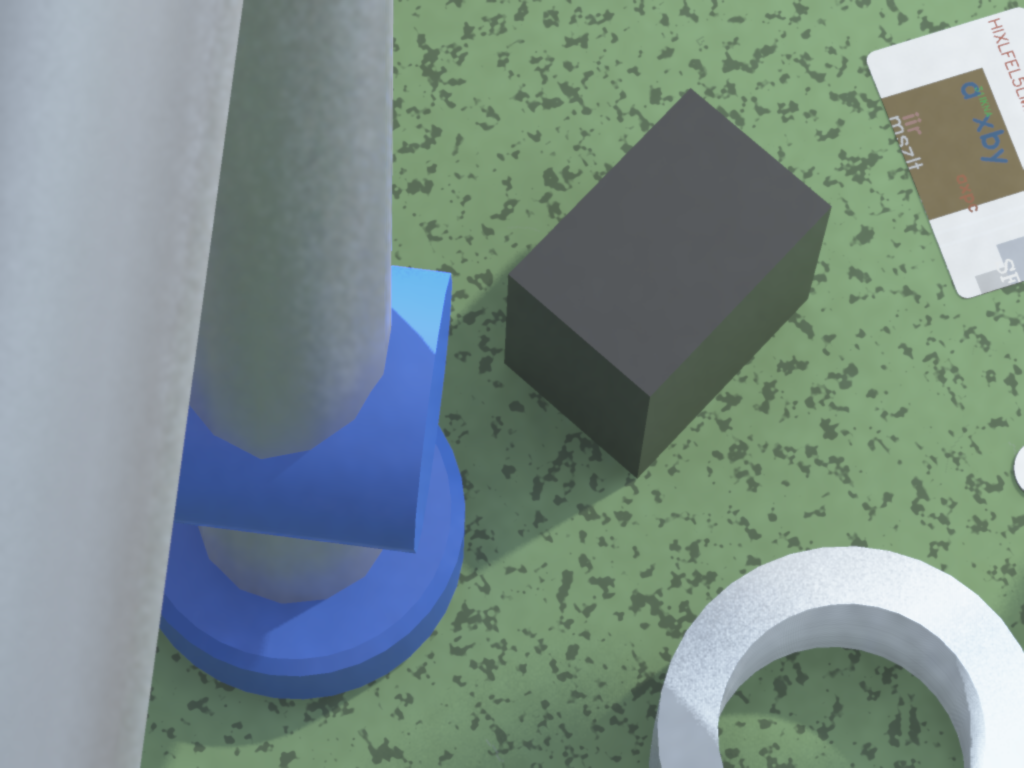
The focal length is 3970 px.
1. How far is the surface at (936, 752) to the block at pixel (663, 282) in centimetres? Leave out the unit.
16.4
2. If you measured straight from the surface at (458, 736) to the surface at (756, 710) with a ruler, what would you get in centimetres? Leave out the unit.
8.8
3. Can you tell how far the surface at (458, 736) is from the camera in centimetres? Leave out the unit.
116.8
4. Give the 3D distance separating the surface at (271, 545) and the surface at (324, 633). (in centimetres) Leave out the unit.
6.1
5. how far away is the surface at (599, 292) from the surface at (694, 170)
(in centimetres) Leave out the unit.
4.7
